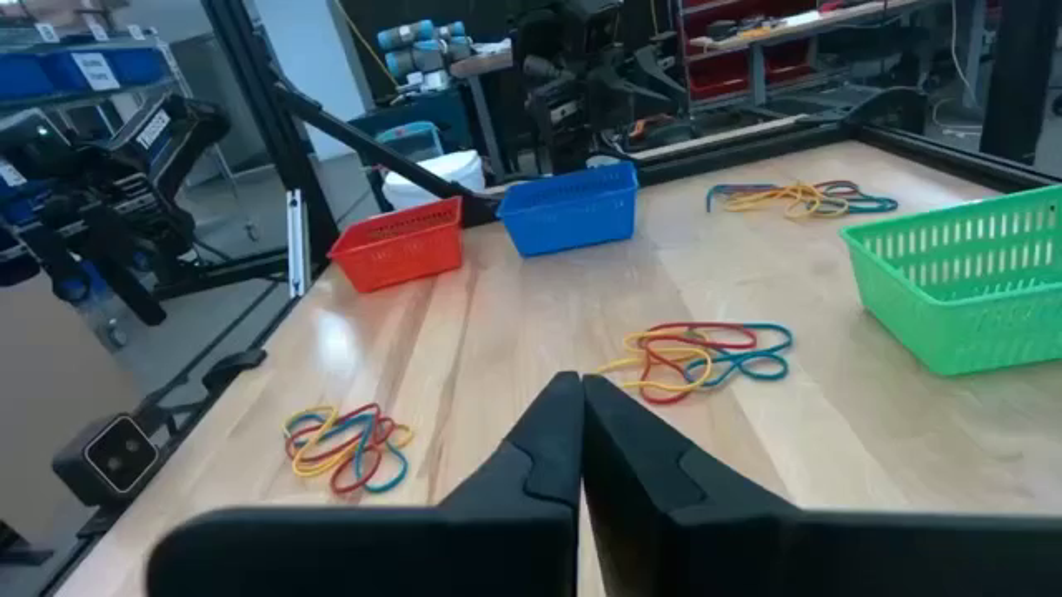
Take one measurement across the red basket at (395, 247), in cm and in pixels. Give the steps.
True size ~ 13.8 cm
Edge pixels: (338, 263), (458, 231)
Apparent size = sqrt((458 - 338)**2 + (263 - 231)**2) = 124 px
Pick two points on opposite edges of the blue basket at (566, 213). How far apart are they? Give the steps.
True size ~ 13.6 cm
Edge pixels: (505, 224), (634, 198)
Apparent size = sqrt((634 - 505)**2 + (224 - 198)**2) = 132 px
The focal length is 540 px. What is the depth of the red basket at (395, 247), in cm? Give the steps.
Depth = focal length * true size / apparent size = 540 * 13.8 / 124 = 60.1 cm
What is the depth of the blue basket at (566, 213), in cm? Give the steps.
Depth = focal length * true size / apparent size = 540 * 13.6 / 132 = 55.6 cm
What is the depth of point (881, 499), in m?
0.245
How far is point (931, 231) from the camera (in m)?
0.355
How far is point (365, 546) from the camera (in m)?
0.035
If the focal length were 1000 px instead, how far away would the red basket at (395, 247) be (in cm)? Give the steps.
Depth = focal length * true size / apparent size = 1000 * 13.8 / 124 = 111.3 cm
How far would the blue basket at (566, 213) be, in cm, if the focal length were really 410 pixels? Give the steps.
Depth = focal length * true size / apparent size = 410 * 13.6 / 132 = 42.2 cm
